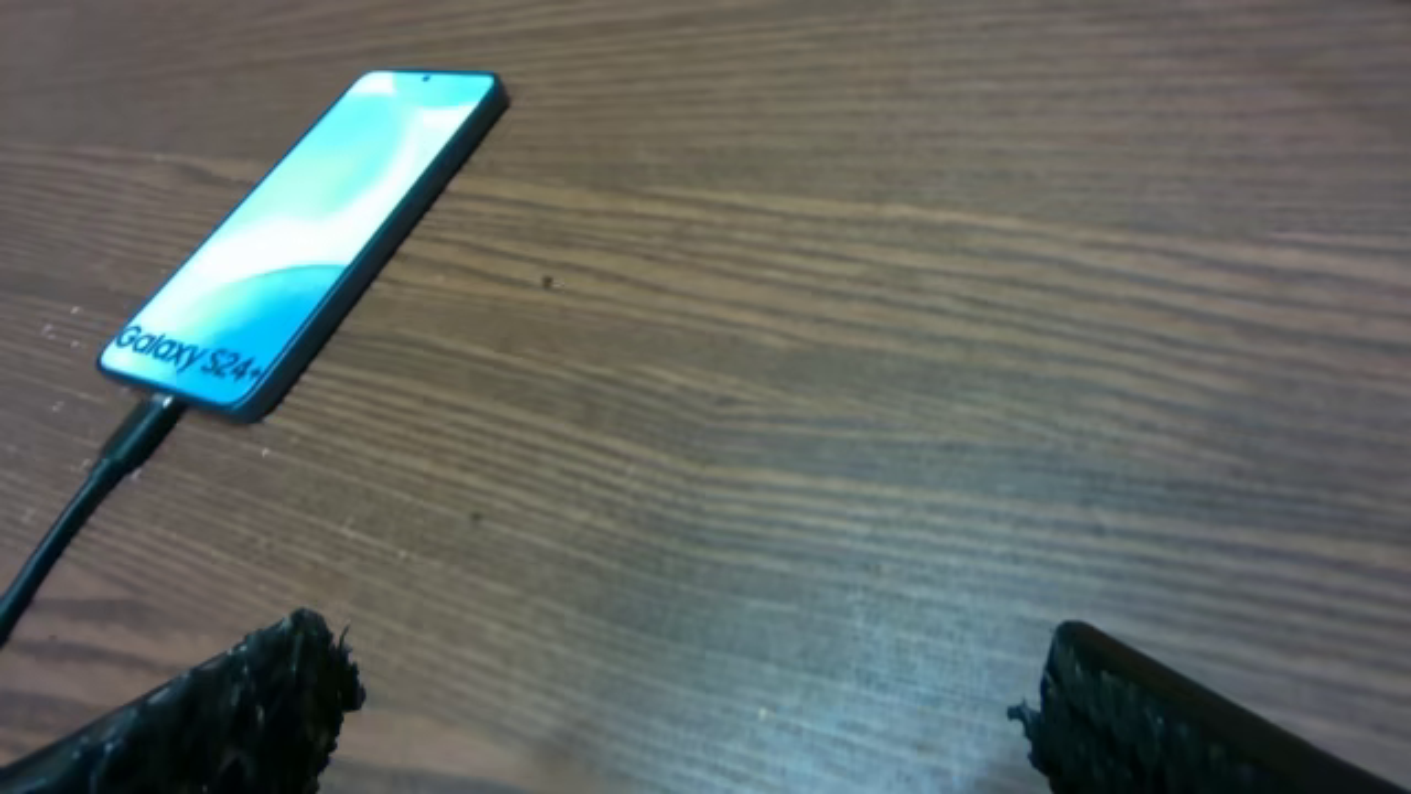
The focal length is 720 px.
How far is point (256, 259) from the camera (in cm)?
24.2
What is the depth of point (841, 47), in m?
0.25
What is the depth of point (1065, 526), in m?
0.15
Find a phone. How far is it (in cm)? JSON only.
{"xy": [223, 338], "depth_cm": 22.2}
